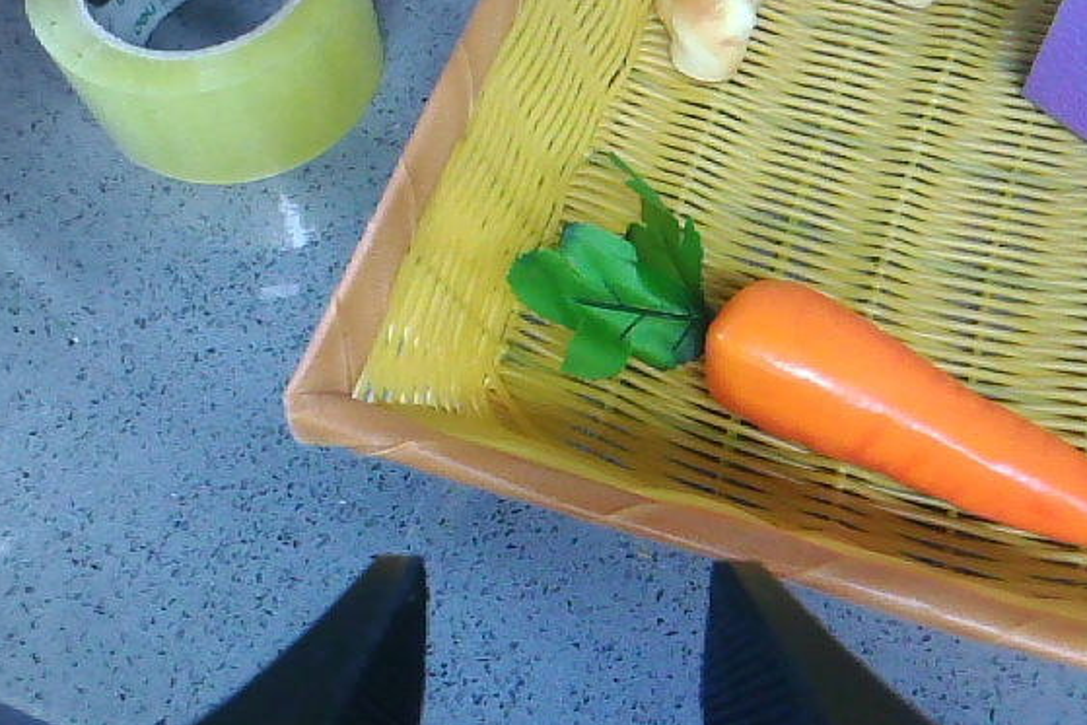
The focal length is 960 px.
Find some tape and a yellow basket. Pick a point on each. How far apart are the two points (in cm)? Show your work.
Tape: pixel (244, 107), depth ≈ 31.8 cm
Yellow basket: pixel (874, 160), depth ≈ 33.5 cm
Gap in the image plane ≈ 21.4 cm
Depth gap = 33.5 − 31.8 = 1.7 cm
Distance = √(gap in the image plane² + depth gap²) = √(21.4² + 1.7²) = 21.5 cm
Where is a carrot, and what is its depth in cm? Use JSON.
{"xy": [796, 364], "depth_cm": 26.4}
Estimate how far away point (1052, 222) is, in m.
0.326
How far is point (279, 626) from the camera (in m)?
0.281
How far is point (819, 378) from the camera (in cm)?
26.4
